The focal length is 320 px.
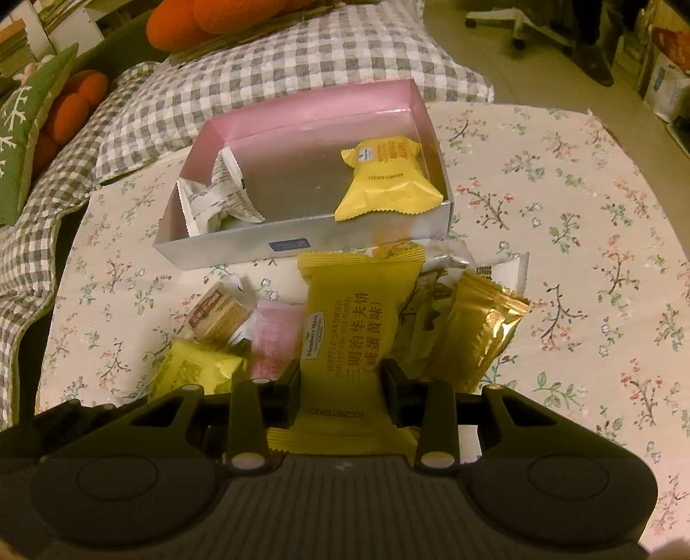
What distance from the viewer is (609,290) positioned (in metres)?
0.200

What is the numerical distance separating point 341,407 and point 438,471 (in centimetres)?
7.1

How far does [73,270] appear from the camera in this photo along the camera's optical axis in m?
0.327

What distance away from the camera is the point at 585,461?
46 mm

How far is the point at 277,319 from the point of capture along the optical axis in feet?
0.659

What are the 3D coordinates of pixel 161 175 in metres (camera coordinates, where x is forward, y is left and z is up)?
(0.364, 0.243, 0.158)

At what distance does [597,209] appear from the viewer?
23.4 centimetres

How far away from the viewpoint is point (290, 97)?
12.51 inches

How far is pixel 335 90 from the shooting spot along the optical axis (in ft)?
1.023

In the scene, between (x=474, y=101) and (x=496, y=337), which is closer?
(x=496, y=337)

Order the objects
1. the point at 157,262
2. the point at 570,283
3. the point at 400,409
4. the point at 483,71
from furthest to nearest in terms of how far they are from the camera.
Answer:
the point at 483,71 > the point at 157,262 > the point at 570,283 > the point at 400,409

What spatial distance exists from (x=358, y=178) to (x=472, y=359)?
14.2 cm

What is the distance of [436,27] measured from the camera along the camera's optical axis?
1.160 m

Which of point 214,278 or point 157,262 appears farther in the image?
point 157,262

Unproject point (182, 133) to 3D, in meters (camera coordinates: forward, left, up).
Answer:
(0.367, 0.222, 0.222)

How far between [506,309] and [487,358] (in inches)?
1.11

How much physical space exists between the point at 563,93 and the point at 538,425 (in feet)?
4.358

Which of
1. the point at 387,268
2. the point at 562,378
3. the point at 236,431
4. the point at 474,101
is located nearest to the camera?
the point at 236,431

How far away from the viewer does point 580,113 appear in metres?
0.297

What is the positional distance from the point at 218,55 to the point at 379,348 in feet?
1.673

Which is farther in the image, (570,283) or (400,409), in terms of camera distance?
(570,283)

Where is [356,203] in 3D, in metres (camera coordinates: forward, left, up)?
(0.212, -0.010, 0.060)

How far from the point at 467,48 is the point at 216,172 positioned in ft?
4.557
